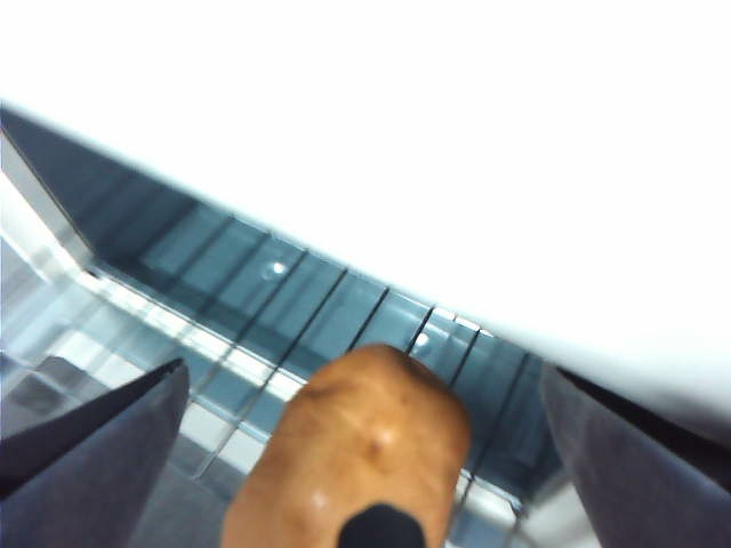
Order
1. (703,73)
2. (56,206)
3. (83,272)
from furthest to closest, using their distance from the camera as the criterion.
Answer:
(83,272) → (56,206) → (703,73)

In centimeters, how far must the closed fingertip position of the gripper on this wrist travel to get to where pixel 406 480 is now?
3.2

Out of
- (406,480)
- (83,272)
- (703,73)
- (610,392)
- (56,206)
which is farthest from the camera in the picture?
(83,272)

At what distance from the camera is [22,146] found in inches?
8.96

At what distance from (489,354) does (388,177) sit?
231 mm

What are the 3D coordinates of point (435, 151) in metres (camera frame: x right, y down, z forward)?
(0.010, -0.019, 0.083)

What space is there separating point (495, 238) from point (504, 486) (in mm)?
180

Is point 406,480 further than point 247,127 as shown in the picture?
Yes

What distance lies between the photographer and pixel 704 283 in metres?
0.077

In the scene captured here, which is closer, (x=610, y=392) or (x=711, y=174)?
(x=711, y=174)

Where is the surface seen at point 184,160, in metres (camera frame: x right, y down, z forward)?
(-0.039, -0.023, 0.106)

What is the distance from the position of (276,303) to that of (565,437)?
0.218 metres

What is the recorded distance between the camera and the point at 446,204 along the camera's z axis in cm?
8.8

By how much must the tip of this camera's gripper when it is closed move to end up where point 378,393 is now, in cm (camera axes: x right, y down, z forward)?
(0.1, 1.0, 1.7)

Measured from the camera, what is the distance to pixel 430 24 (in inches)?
2.76

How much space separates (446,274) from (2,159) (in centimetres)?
22.2

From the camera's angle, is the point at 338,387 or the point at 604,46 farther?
the point at 338,387

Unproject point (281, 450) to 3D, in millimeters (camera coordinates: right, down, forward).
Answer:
(-27, 51, 148)

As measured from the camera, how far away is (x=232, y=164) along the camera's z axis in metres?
0.102

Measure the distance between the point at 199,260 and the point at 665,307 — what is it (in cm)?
29.0

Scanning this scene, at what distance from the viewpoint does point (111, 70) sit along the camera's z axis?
9.9 centimetres

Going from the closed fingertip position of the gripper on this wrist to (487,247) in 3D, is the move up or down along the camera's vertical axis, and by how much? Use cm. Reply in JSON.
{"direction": "up", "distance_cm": 3.0}

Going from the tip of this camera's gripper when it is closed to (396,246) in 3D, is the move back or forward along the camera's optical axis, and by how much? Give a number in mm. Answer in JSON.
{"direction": "back", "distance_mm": 36}

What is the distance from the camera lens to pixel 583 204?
0.078m

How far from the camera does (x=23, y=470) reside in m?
0.076

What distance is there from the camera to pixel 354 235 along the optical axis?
100 mm

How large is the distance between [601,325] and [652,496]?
32mm
